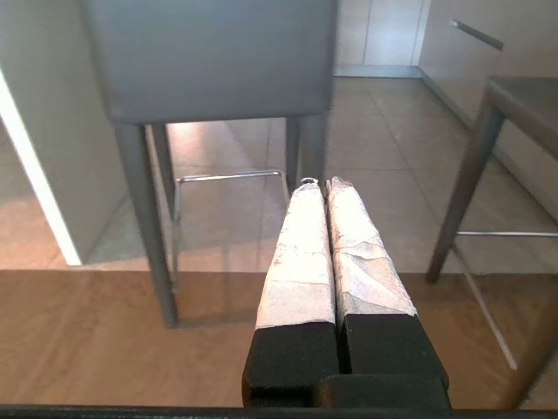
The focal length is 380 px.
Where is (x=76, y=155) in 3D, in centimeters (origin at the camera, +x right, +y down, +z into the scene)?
(-55.8, -15.0, 104.6)

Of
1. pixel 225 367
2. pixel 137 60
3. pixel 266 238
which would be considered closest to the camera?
pixel 137 60

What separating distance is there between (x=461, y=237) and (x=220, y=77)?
3.110ft

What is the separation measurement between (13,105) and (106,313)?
51.7 centimetres

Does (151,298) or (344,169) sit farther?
(344,169)

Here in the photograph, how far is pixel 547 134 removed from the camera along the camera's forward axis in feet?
1.775

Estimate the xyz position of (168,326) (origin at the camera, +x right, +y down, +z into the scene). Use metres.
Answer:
(-0.264, 0.283, 0.903)

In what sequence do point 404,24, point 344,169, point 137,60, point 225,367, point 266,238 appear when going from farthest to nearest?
point 404,24
point 344,169
point 266,238
point 225,367
point 137,60

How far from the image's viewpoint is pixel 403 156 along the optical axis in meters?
1.609

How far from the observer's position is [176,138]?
5.722 feet

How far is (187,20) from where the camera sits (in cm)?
53.0

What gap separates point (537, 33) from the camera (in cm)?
124.7

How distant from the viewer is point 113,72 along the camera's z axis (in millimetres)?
558

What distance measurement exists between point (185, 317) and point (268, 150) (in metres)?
0.904

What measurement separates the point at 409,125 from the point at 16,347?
5.811 feet

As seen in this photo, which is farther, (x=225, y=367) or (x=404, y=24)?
(x=404, y=24)

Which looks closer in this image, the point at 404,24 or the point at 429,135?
the point at 429,135

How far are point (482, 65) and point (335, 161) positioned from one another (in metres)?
0.785

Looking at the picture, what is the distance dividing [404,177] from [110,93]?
117.3 cm

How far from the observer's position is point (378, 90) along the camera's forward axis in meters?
2.283

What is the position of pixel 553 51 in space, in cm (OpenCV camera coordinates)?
(88.3, -50.7, 116.5)

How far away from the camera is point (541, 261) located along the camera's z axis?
1.084 meters

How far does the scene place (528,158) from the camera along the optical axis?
1303 mm
